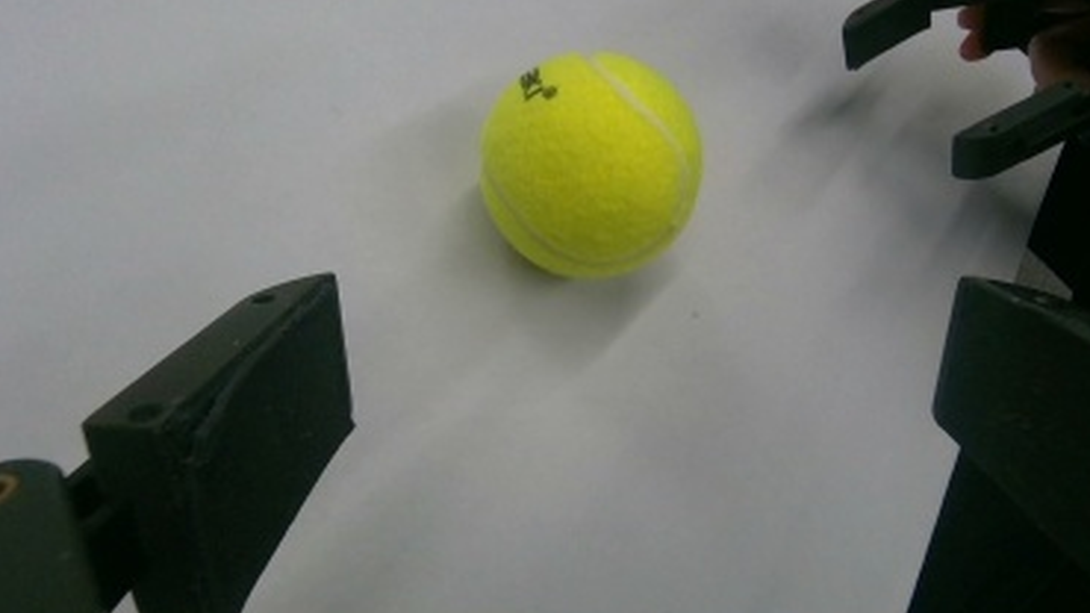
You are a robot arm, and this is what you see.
How far should the jaws open to grab the yellow tennis ball? (Unit: centimetres) Digits only. -> 5.9
